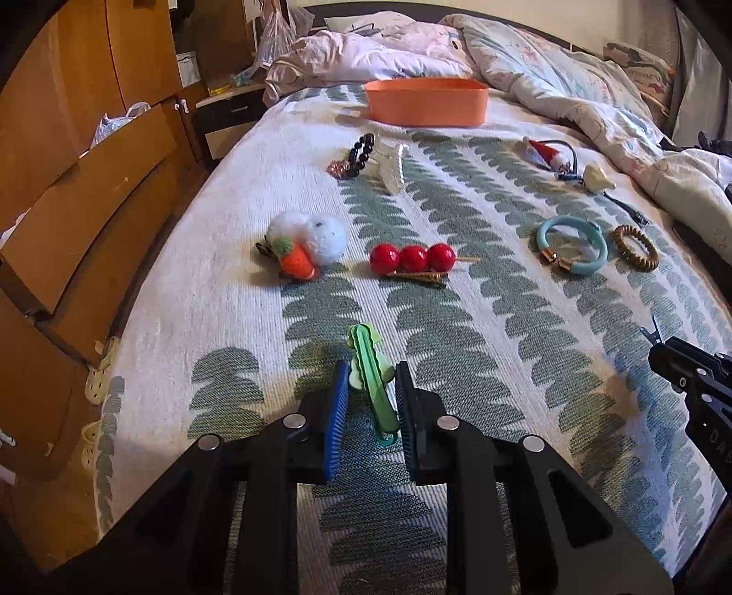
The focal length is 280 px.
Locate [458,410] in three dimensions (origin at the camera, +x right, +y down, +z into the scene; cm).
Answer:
(4.5, 5.5, 12.6)

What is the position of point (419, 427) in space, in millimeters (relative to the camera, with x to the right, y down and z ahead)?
(15, 37, 74)

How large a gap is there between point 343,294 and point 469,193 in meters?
0.16

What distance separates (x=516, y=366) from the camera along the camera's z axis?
14.0 cm

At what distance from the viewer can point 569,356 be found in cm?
13.8

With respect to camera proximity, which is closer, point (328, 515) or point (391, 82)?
point (328, 515)

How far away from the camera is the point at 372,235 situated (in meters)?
0.21

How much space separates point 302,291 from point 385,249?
58 mm

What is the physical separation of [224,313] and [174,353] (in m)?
0.04

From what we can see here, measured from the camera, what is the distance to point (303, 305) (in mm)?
166

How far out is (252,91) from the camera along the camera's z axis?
1.02 metres

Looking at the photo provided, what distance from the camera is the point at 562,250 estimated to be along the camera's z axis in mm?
189

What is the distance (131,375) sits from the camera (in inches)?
5.75

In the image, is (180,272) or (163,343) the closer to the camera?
(163,343)

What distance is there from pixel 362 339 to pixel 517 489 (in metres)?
0.09

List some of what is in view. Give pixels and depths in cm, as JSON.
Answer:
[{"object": "bed", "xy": [458, 321], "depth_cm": 16.0}]

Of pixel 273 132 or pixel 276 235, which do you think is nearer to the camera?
pixel 276 235

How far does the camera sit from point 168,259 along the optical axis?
0.22m
